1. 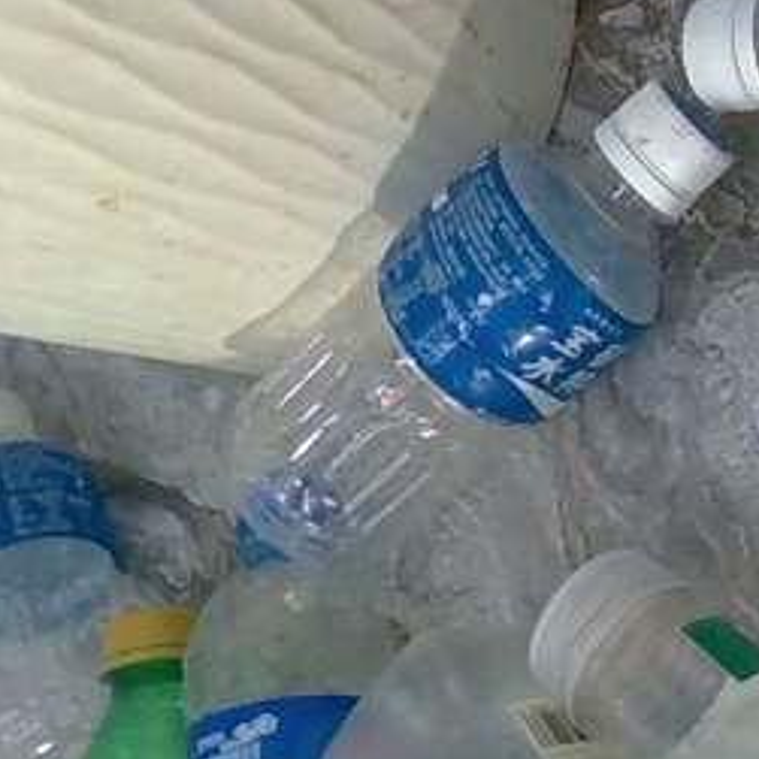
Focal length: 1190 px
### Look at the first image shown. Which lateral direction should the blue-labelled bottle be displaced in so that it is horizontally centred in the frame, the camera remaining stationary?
Left.

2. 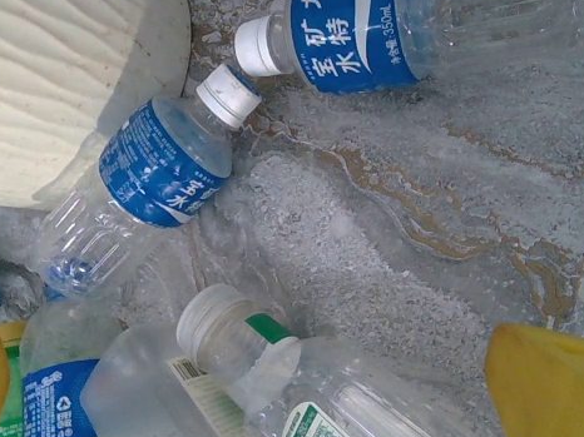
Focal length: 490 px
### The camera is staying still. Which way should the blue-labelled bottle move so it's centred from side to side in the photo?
Right.

